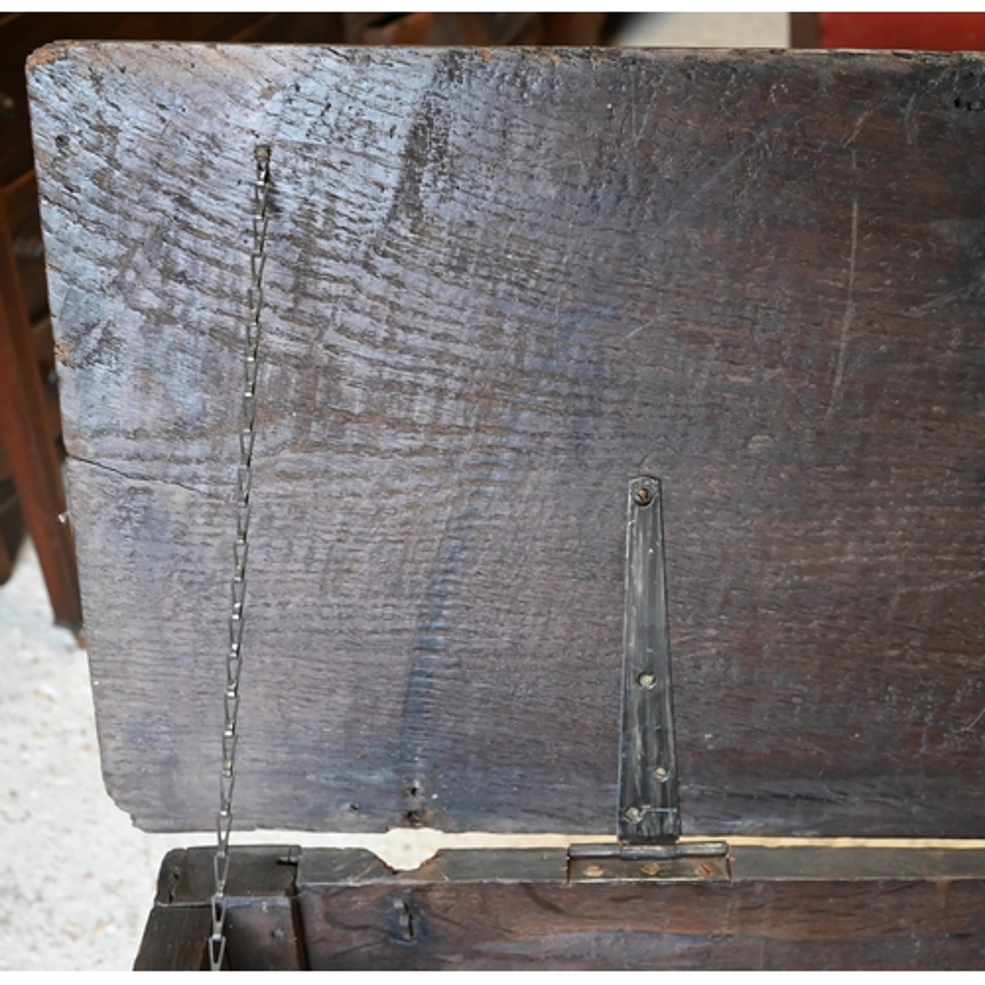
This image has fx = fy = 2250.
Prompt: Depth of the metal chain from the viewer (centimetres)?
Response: 102.9 cm

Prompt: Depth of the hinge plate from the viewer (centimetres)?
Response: 105.2 cm

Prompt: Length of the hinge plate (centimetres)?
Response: 17.2 cm

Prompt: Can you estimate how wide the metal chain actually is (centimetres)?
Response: 0.6 cm

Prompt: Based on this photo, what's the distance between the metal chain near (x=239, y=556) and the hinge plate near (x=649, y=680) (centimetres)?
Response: 20.0 cm

